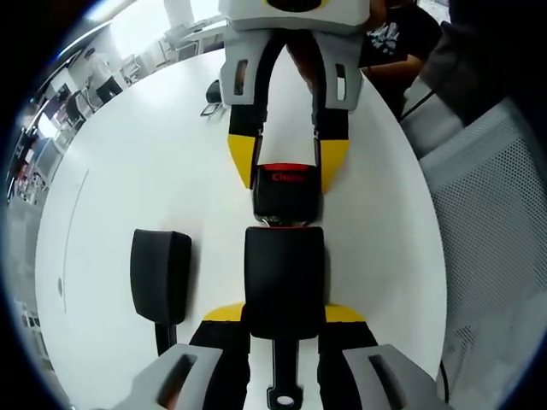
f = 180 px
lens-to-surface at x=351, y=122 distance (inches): 7.3
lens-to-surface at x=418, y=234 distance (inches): 5.5
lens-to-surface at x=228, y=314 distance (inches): 3.3
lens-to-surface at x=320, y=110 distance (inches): 4.3
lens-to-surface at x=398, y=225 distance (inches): 5.6
